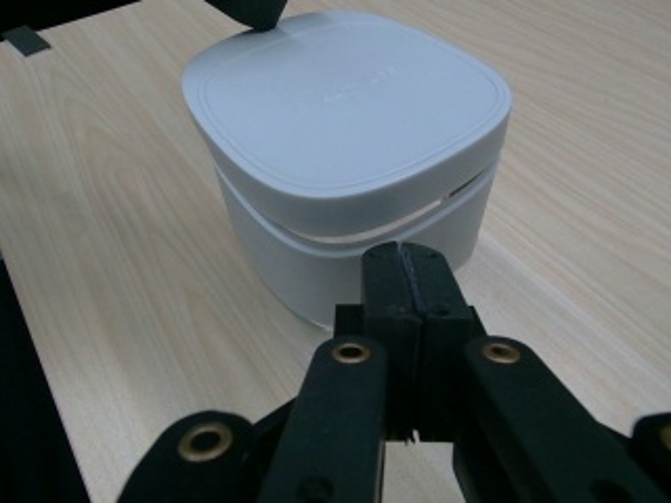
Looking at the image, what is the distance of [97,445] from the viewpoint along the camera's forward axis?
18.3 centimetres

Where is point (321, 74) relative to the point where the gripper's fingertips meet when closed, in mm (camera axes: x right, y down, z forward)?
(-19, -57, 18)

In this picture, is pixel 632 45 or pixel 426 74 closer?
pixel 426 74

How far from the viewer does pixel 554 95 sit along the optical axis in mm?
305

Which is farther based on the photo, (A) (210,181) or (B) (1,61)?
(B) (1,61)

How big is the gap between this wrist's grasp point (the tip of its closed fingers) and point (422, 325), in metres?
0.035

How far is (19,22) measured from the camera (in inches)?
16.23

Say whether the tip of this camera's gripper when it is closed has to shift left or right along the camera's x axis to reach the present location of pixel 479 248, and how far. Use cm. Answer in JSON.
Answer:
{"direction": "right", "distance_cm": 5.9}

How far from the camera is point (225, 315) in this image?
0.702ft

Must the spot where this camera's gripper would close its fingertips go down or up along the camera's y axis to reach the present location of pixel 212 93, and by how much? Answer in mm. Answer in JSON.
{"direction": "up", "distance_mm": 49}

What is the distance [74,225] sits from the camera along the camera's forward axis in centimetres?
25.4

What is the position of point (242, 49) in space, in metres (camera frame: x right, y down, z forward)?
(-0.028, -0.061, 0.139)

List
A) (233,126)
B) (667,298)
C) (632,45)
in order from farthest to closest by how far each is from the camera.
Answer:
(632,45) > (667,298) > (233,126)

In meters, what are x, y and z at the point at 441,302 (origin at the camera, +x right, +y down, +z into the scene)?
(0.019, 0.009, 0.081)

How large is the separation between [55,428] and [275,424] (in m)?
0.228

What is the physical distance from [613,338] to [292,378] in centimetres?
14.3

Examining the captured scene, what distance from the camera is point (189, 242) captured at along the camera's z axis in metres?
0.242

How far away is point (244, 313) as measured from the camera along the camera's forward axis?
0.702 feet

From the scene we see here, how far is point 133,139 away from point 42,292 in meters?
0.113

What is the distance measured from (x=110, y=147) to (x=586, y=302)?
0.286 m

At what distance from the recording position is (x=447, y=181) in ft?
0.368

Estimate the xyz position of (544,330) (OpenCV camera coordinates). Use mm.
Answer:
(94, 36, 201)

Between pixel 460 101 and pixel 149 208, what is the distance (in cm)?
19.5

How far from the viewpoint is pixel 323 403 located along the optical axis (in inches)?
2.40

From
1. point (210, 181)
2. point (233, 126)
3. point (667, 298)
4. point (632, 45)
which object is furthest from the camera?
point (632, 45)

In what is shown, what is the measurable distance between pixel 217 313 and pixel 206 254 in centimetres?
3.6
